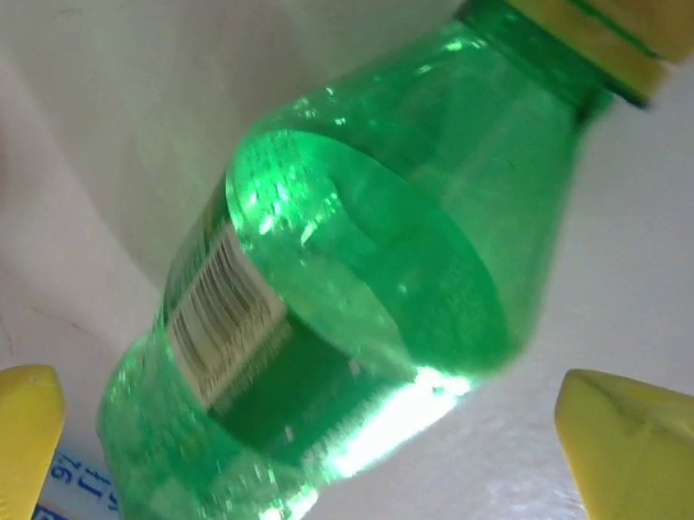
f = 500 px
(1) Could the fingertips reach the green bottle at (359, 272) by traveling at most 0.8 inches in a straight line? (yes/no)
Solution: No
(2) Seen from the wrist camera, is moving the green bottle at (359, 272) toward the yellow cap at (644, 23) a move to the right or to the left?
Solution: Right
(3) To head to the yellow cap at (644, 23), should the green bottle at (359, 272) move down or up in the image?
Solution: Up
